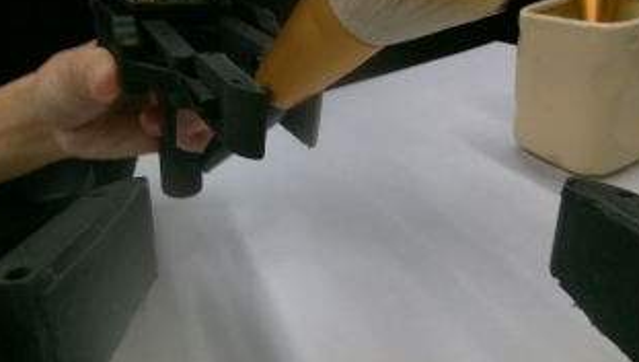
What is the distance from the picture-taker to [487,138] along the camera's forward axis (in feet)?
1.262

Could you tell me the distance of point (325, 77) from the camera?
0.115 m

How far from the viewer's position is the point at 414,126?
1.395 ft

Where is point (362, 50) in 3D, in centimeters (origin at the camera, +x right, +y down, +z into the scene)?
(1.0, -3.0, 10.0)

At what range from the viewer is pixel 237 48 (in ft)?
0.640

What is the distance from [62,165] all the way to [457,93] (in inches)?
15.21

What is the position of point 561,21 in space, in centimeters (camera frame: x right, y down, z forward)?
(15.2, -10.0, 27.7)

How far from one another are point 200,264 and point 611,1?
1.109 feet

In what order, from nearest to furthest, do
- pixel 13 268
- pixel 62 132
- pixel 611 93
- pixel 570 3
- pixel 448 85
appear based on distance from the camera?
pixel 13 268
pixel 62 132
pixel 611 93
pixel 570 3
pixel 448 85

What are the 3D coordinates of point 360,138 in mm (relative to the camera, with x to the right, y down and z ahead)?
(38, -40, 421)

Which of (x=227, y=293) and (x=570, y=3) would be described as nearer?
(x=227, y=293)

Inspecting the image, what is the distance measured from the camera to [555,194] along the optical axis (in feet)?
1.002

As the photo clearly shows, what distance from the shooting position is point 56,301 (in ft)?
0.187

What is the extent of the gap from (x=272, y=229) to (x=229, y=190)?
77mm

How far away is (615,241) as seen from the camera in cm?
7.8

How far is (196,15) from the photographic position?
0.199m

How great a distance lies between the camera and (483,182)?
0.331 metres

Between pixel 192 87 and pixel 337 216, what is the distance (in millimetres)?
194

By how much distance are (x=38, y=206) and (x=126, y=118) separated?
0.549ft

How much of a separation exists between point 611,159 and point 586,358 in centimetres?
15.7

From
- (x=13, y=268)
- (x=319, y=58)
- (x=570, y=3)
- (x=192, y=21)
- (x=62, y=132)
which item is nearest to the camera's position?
(x=13, y=268)

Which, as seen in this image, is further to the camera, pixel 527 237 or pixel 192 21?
pixel 527 237

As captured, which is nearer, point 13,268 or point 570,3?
point 13,268
